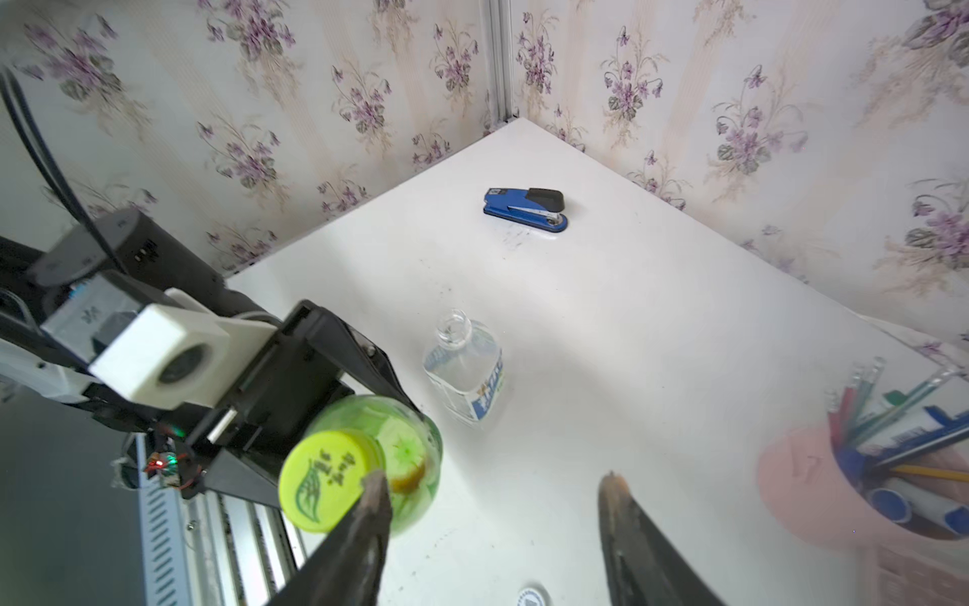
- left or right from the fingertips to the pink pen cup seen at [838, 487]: Right
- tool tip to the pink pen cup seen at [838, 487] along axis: 130 mm
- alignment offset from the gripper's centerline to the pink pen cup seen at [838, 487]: 294 mm to the right / 172 mm down
